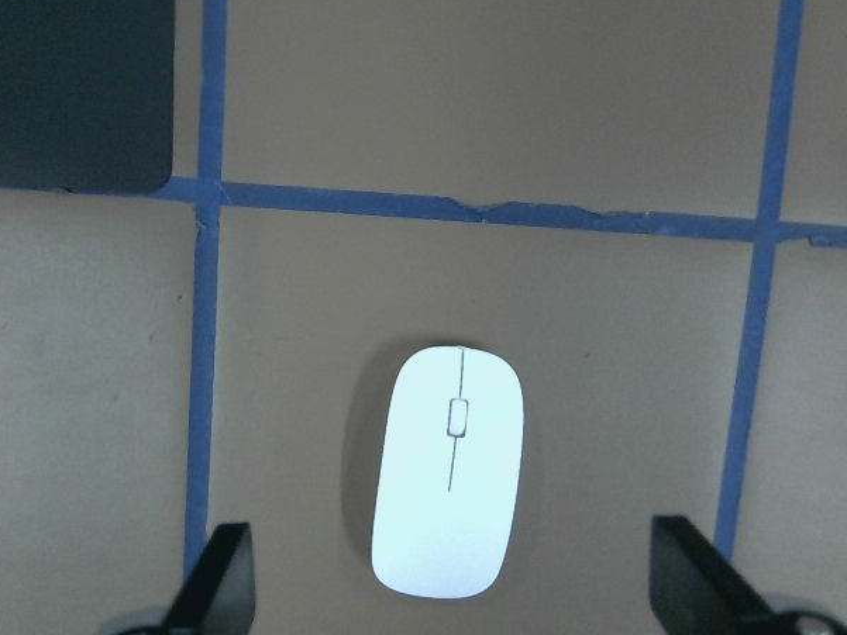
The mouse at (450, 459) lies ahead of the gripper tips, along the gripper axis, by 10.6 centimetres.
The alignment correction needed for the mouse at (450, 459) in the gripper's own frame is 0.9 centimetres to the right and 2.1 centimetres down.
